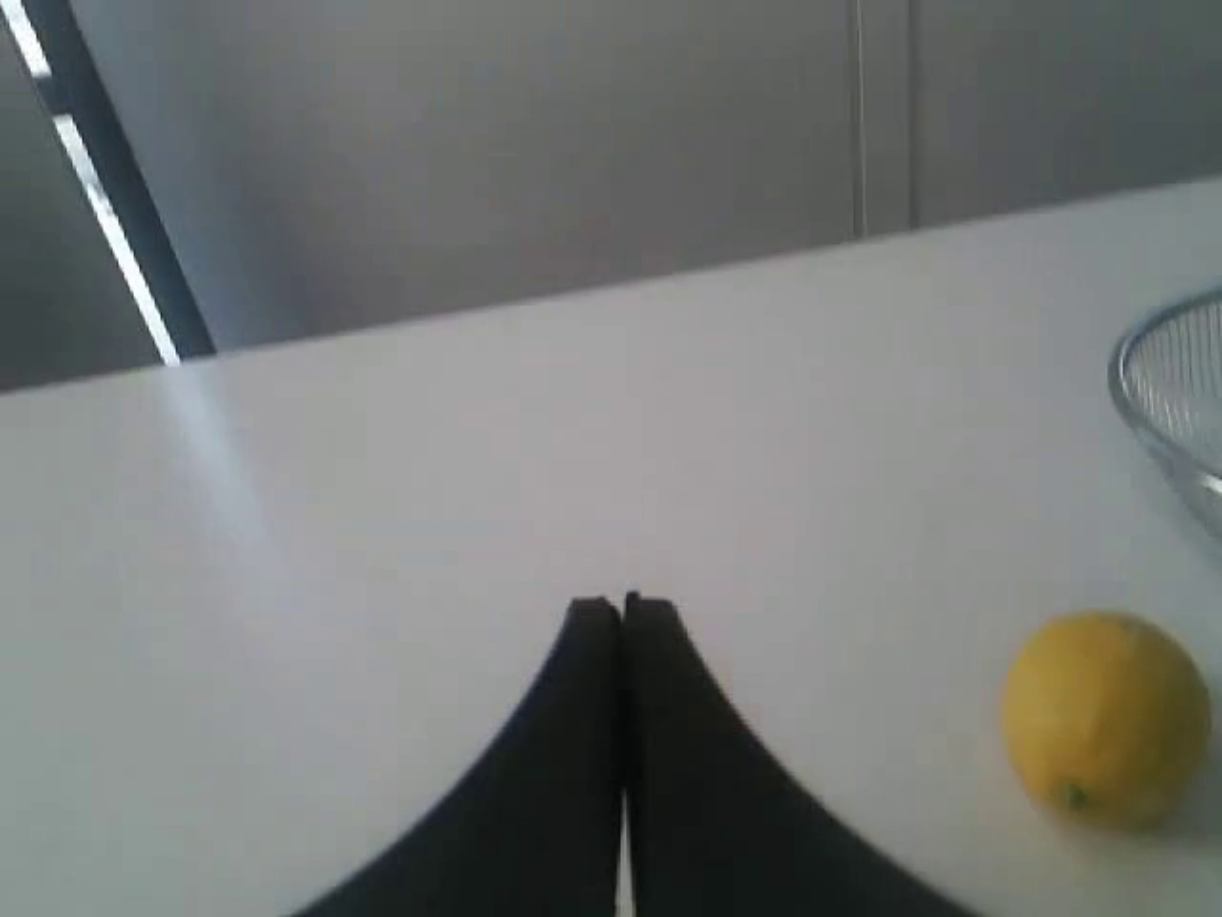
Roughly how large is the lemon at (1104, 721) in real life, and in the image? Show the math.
True size: about 6.1 cm
Edges: (1090, 826), (1120, 615)
Size in pixels = sqrt((1120 - 1090)^2 + (826 - 615)^2) = 213 px
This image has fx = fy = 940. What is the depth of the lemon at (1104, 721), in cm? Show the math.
Depth = focal length * true size / size in pixels = 940 * 6.1 / 213 = 26.9 cm
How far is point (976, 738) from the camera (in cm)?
32.1
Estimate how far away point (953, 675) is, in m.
0.35
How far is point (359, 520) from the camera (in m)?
0.51
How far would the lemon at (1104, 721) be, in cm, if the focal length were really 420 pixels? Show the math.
Depth = focal length * true size / size in pixels = 420 * 6.1 / 213 = 12.0 cm
